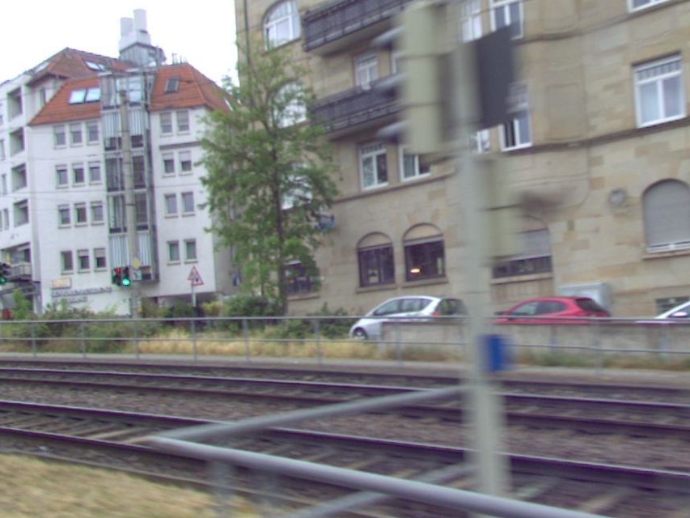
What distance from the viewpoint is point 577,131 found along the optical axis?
79.8ft

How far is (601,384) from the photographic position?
1131 cm

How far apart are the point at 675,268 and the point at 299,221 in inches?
547

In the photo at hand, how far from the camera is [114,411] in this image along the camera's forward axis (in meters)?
12.5

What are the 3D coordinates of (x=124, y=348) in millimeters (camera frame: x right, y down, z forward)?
(-6197, 2485, 23363)

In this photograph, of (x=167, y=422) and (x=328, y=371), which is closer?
(x=167, y=422)

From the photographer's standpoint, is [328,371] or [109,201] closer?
[328,371]

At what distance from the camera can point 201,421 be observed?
11225 millimetres

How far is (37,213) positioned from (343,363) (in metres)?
47.7

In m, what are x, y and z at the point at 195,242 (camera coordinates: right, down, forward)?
(-10.18, -1.06, 56.64)

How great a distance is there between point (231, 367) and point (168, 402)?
3353 millimetres

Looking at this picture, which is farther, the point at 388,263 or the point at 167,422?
the point at 388,263

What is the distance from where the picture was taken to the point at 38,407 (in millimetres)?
12487

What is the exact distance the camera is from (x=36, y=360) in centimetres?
2197

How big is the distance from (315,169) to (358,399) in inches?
813

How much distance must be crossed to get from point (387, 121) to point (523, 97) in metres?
0.86

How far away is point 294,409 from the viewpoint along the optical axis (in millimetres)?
11870

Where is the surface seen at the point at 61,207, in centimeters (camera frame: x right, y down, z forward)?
(-1995, -346, 5913)

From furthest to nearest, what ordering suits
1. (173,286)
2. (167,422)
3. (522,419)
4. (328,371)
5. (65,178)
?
(65,178) → (173,286) → (328,371) → (167,422) → (522,419)

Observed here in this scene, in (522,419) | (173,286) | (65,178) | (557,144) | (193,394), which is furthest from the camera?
(65,178)

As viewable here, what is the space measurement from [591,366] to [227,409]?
252 inches

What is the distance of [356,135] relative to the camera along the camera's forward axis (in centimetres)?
3113

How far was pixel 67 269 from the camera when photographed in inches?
2432
